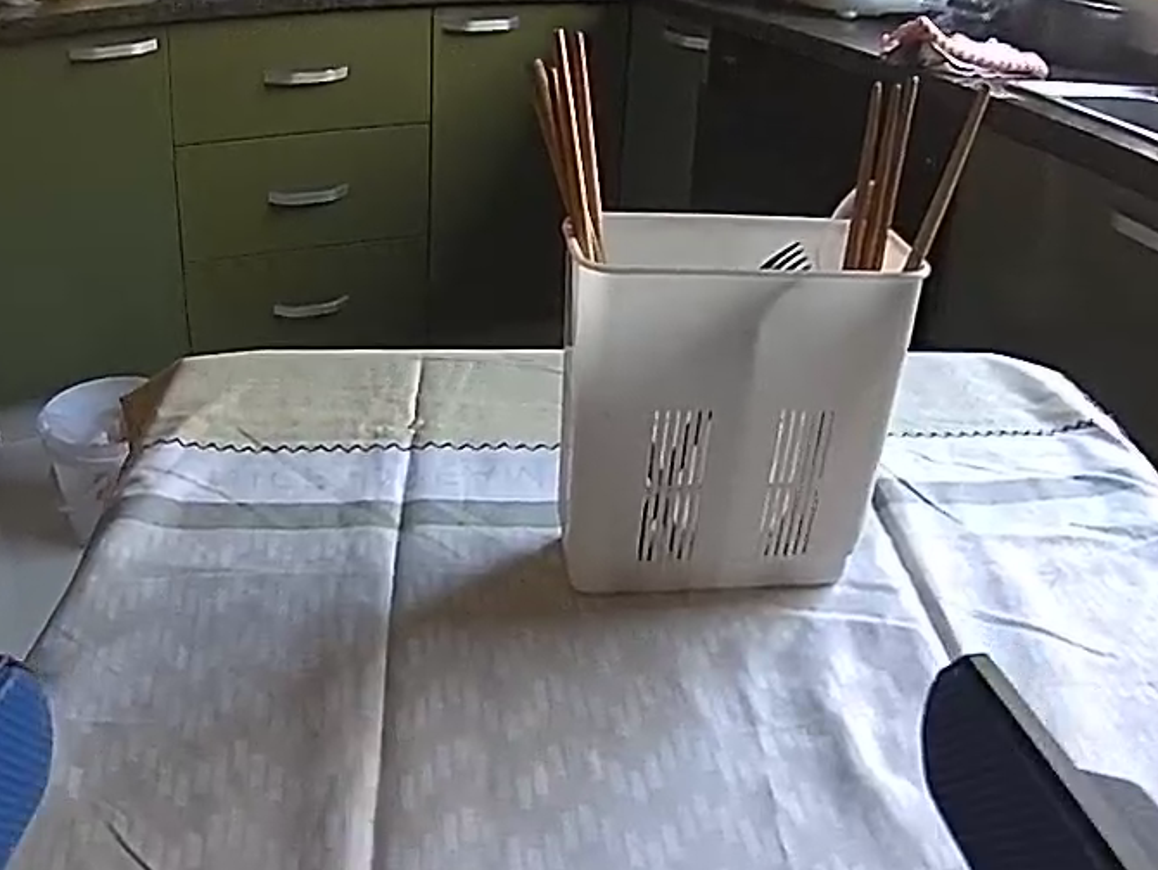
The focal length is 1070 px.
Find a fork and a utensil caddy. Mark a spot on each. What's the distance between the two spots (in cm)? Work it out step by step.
Fork: pixel (783, 258), depth ≈ 40.8 cm
Utensil caddy: pixel (728, 419), depth ≈ 42.3 cm
Gap in the image plane ≈ 6.7 cm
Depth gap = 42.3 - 40.8 = 1.5 cm
Distance = √(gap in the image plane² + depth gap²) = √(6.7² + 1.5²) = 6.9 cm
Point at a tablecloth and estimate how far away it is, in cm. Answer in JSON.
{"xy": [581, 799], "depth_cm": 36.1}
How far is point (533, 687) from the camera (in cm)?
41.5
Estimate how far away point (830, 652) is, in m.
0.427
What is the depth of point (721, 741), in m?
0.386
